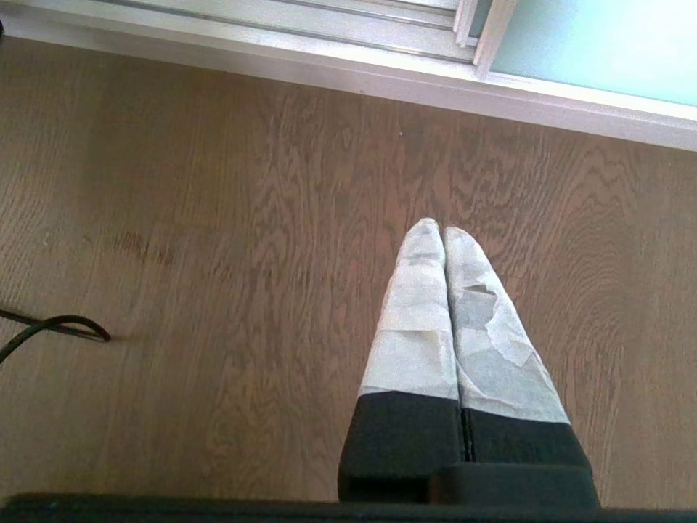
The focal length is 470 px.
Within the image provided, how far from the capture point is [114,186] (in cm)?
59.5

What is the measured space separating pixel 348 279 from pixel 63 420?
1.185 feet

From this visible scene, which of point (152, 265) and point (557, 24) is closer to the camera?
point (557, 24)

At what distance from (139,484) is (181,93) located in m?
0.468

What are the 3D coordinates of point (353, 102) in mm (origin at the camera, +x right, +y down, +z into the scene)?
(8, -203, 597)

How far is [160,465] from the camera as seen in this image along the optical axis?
0.550 meters

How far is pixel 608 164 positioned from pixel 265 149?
1.452 feet

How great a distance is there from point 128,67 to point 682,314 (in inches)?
30.26

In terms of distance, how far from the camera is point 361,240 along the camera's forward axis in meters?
0.574

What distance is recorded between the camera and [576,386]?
0.540 m

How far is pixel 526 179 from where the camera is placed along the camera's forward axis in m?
0.577

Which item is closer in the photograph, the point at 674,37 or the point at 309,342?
the point at 674,37

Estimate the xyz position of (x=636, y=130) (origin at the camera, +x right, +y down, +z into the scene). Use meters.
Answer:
(0.366, -0.167, 0.556)

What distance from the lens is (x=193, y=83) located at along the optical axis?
60.8 cm

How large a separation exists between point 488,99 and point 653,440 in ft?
1.523

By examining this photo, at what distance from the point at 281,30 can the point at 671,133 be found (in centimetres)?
49.7

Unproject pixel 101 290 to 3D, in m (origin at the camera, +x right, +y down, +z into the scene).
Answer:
(-0.290, 0.035, 0.579)

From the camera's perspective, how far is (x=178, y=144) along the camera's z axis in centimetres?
59.9

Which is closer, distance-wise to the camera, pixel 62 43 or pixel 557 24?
pixel 557 24

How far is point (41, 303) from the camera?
579mm

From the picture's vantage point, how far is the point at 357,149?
58.9 centimetres
